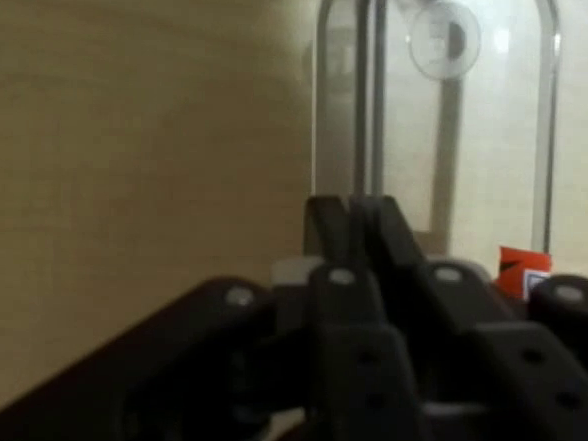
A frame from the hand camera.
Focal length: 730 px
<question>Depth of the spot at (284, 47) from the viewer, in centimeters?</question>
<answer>24.6 cm.</answer>
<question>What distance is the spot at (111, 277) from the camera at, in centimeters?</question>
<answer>26.1 cm.</answer>
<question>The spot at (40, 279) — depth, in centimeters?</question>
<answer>25.9 cm.</answer>
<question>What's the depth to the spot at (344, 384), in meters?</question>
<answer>0.094 m.</answer>
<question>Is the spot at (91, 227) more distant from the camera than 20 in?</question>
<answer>No.</answer>
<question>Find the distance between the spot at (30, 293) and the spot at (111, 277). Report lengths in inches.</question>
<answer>1.2 in.</answer>
